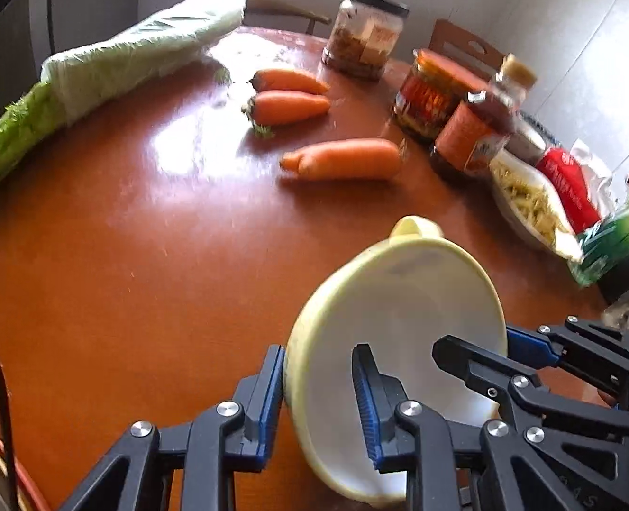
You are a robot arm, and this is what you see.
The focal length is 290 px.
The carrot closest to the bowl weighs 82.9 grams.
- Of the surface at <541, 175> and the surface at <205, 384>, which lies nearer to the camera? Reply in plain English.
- Of the two, the surface at <541, 175> and the surface at <205, 384>, the one nearest the camera is the surface at <205, 384>.
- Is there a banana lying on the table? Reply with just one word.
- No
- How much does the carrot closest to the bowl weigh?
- The carrot closest to the bowl weighs 82.9 grams.
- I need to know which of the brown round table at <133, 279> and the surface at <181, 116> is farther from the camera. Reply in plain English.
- Between the brown round table at <133, 279> and the surface at <181, 116>, the one lying at greater depth is the surface at <181, 116>.
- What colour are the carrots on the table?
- Orange
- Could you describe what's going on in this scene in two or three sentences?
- Black robotic gripper fingers are positioned around a tilted pale yellow bowl with a white inside, above a shiny reddish-brown table. Three carrots and a long leafy vegetable lie farther back. Jars, a bottle and a dish of food are gathered on the right side.
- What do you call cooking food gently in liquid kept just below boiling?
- Simmering
